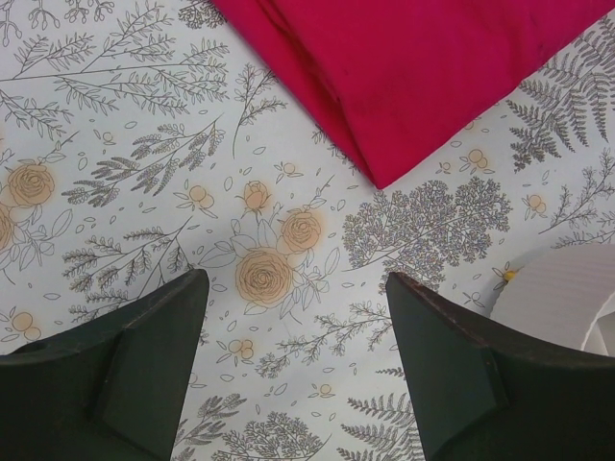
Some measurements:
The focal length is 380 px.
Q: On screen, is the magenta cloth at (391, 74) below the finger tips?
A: no
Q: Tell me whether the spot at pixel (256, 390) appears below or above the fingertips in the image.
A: below
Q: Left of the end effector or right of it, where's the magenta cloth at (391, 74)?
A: right
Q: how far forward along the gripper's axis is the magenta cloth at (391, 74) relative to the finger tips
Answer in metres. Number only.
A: 0.154
